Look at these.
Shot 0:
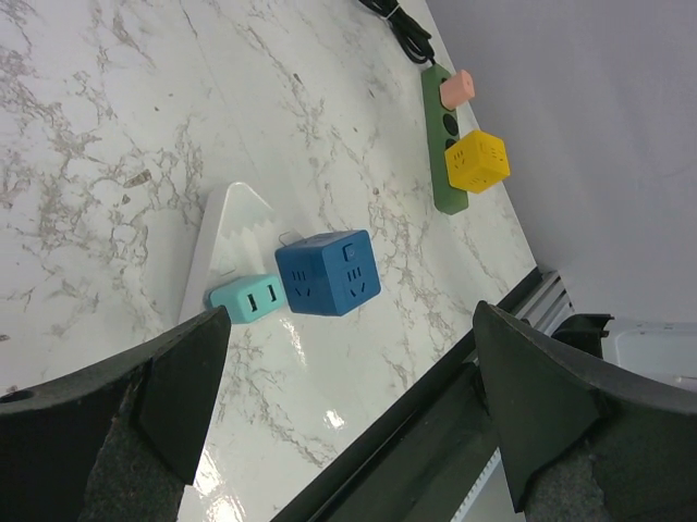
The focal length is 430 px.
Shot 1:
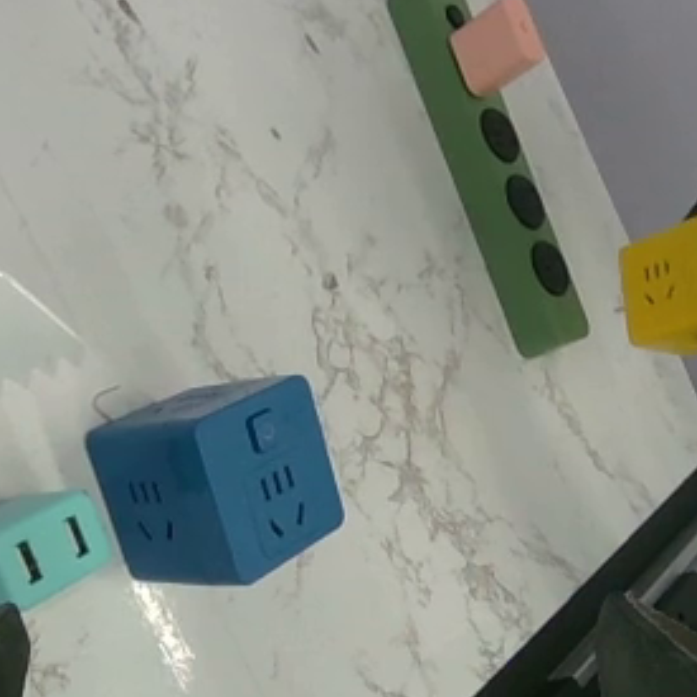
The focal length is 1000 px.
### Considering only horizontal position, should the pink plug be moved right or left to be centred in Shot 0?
left

